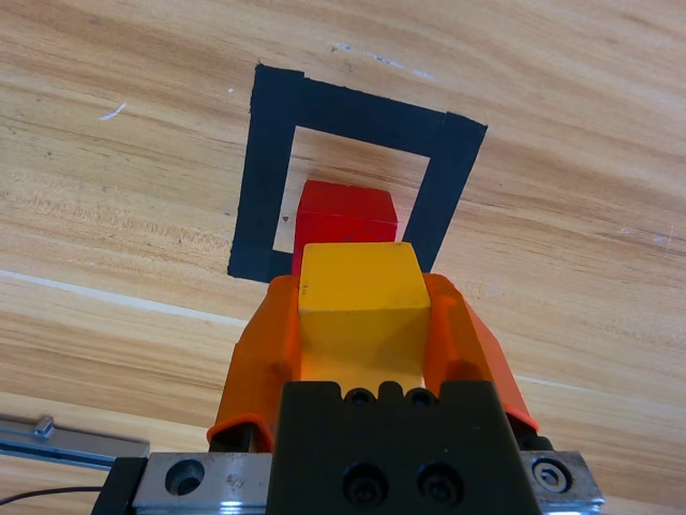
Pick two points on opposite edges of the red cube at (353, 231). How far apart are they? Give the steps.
True size ~ 3.9 cm
Opposite edges: (295, 226), (395, 236)
Size in the image = sqrt((395 - 295)**2 + (236 - 226)**2) = 100 px
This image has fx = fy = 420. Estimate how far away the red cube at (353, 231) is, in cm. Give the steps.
Distance = focal length * true size / size in the image = 420 * 3.9 / 100 = 16.4 cm
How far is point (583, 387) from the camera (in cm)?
25.6
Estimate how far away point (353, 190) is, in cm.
19.2
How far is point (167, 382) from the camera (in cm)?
25.6
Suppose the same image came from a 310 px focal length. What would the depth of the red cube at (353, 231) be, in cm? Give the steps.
Distance = focal length * true size / size in the image = 310 * 3.9 / 100 = 12.1 cm
